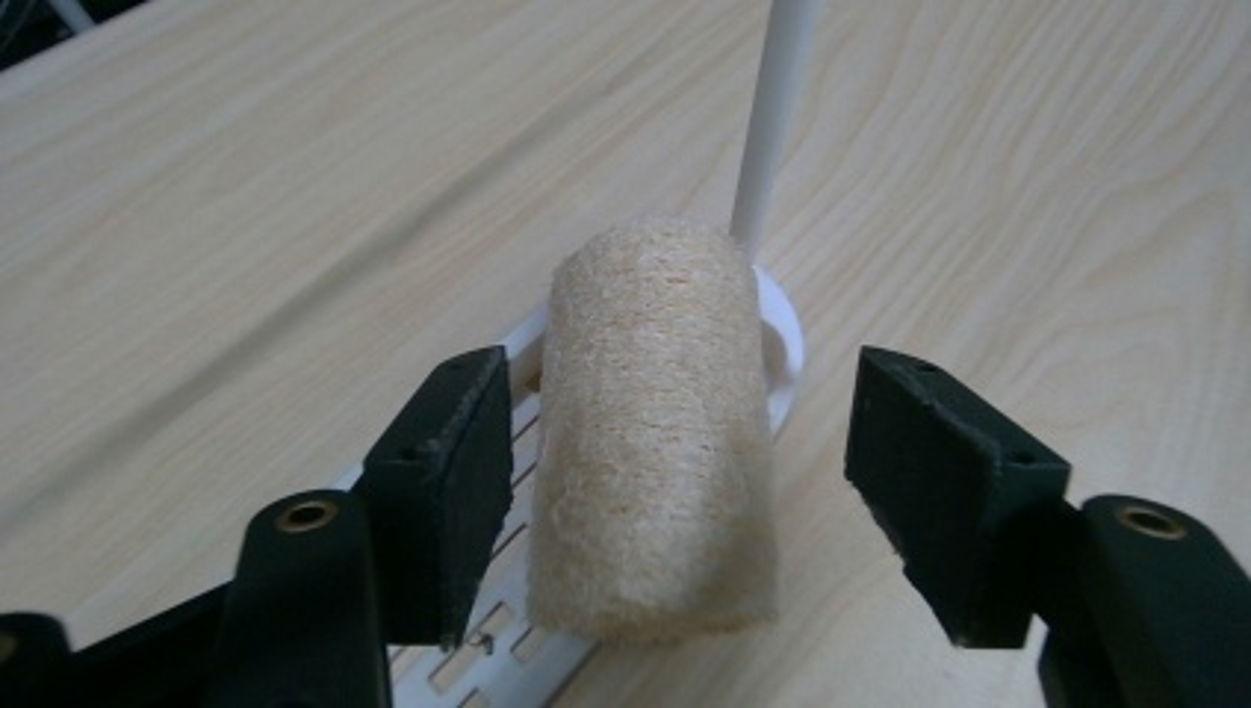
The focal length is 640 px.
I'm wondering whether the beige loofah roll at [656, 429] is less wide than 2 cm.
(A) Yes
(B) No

(B) No

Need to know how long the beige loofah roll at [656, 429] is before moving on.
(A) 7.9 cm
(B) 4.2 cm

(A) 7.9 cm

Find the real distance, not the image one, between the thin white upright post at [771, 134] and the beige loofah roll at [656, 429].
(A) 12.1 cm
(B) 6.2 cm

(B) 6.2 cm

